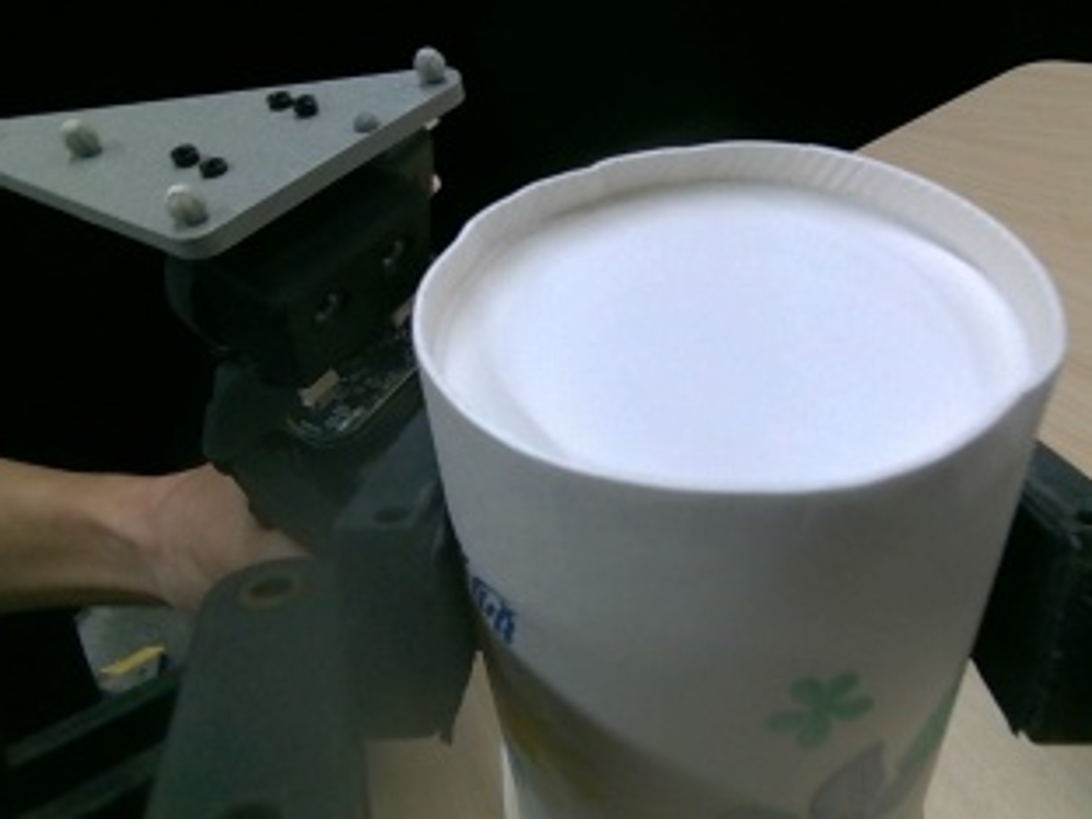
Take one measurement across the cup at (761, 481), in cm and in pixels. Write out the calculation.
Real size ≈ 4.8 cm
Edge pixels: (446, 481), (1023, 481)
Size in the image = 1023 − 446 = 577 px
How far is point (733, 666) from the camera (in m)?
0.060
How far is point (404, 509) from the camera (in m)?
0.073
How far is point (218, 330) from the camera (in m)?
0.147
